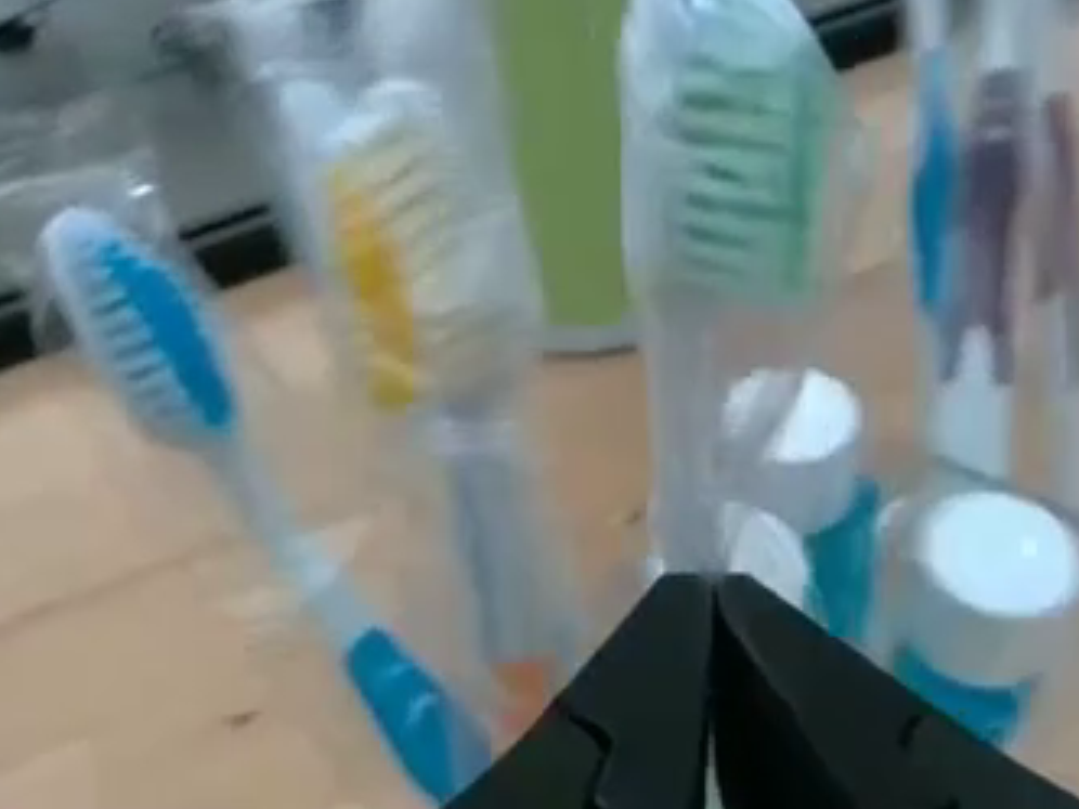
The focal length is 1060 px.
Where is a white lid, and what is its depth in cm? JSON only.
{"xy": [1002, 566], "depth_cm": 15.0}
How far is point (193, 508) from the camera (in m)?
0.308
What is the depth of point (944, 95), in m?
0.207
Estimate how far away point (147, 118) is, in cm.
223.9
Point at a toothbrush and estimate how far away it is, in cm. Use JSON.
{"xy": [121, 287], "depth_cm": 11.3}
